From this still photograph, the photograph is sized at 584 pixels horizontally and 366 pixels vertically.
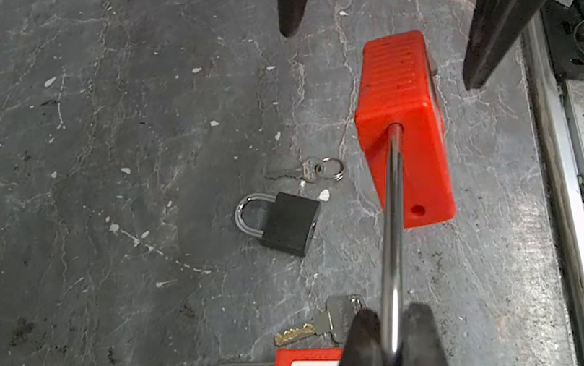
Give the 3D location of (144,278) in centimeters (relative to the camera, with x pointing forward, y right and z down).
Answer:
(32.9, -8.2, 4.7)

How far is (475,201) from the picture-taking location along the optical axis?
1.047ft

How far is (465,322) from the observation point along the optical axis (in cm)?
29.1

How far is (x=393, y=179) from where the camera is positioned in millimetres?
110

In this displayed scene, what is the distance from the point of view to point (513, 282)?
0.295 m

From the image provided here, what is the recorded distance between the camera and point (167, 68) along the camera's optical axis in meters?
0.397

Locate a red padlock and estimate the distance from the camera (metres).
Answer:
[412,125], 0.119 metres

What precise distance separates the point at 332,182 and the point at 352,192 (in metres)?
0.015

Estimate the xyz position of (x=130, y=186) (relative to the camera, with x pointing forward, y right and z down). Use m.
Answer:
(0.357, -0.102, -0.002)

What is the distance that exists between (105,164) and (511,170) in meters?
0.278

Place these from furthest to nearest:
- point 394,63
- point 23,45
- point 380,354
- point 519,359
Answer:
point 23,45
point 519,359
point 394,63
point 380,354

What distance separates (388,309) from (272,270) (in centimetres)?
23.1

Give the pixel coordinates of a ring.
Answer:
[336, 170]

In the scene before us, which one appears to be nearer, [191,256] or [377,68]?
[377,68]

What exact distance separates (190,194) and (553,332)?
0.783 ft

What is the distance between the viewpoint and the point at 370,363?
0.276 feet

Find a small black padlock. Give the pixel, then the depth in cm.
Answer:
[284,218], 32.1 cm

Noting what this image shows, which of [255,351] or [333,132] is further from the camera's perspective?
[333,132]

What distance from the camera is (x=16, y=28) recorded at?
17.03 inches

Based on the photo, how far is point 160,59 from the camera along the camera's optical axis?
0.402 m
